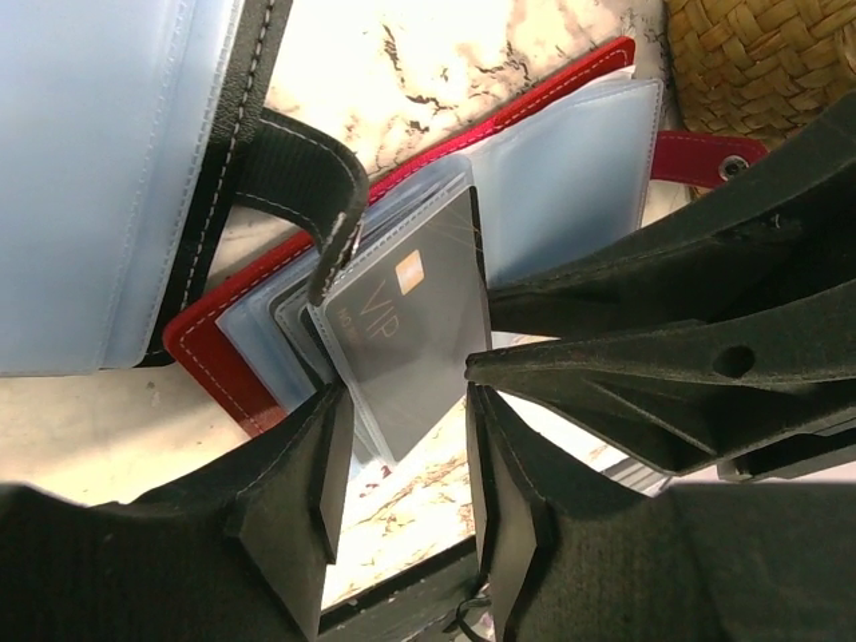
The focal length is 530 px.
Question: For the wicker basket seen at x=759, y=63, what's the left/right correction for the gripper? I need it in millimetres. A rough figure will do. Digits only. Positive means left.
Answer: -105

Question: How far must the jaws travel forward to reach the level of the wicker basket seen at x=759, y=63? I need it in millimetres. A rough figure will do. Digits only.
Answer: 79

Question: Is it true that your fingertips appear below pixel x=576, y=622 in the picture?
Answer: no

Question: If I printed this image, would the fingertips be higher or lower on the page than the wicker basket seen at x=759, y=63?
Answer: lower

